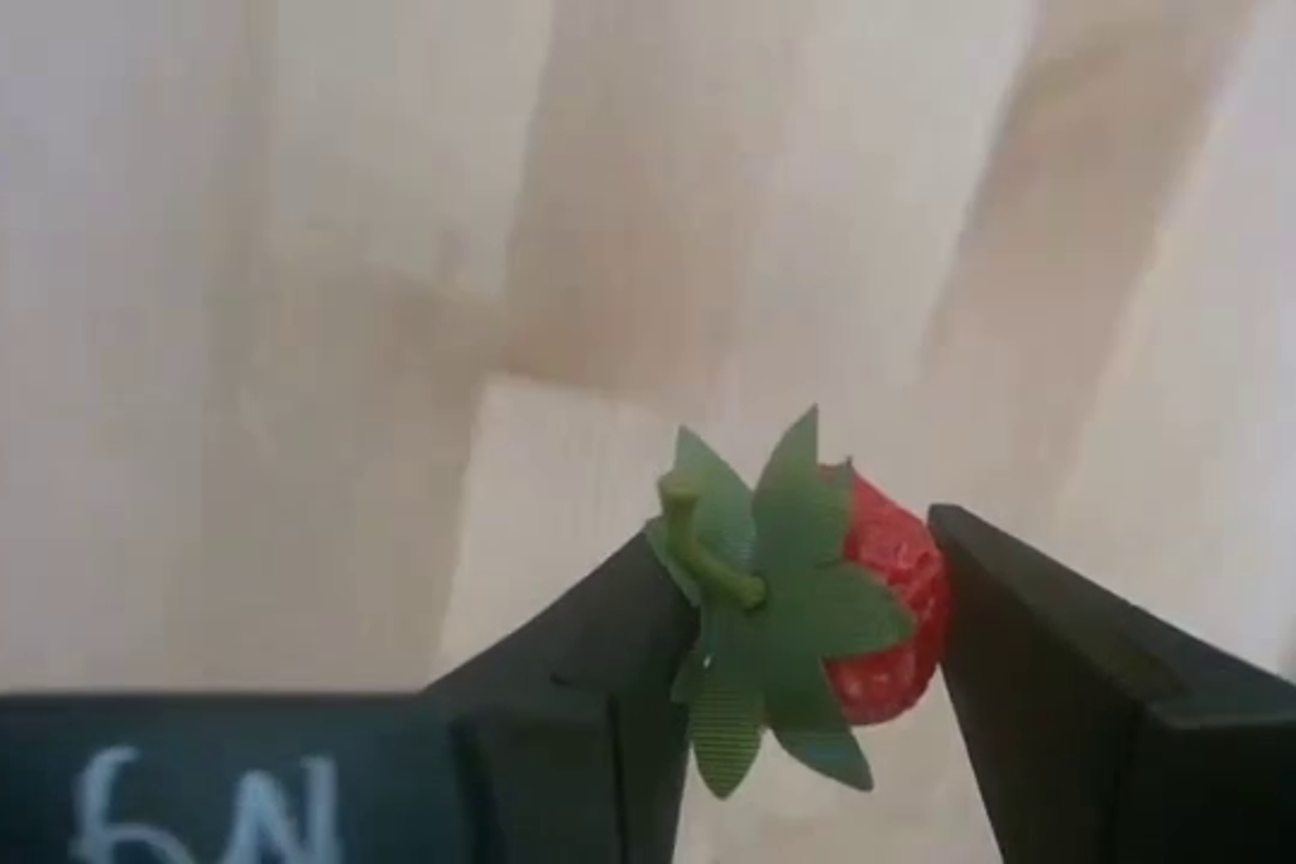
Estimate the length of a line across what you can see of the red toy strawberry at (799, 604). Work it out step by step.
Real span ≈ 2.8 cm
Opposite edges: (700, 620), (944, 583)
Span in pixels = √((944 − 700)² + (620 − 583)²) = 247 px
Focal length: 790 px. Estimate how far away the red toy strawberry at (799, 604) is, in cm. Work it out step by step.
Depth = focal length × real span ÷ span in pixels = 790 × 2.8 ÷ 247 = 9.0 cm
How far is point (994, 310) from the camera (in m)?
0.182
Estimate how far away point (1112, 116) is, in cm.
17.3
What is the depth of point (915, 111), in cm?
16.4
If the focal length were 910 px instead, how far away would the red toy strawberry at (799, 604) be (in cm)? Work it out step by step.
Depth = focal length × real span ÷ span in pixels = 910 × 2.8 ÷ 247 = 10.3 cm
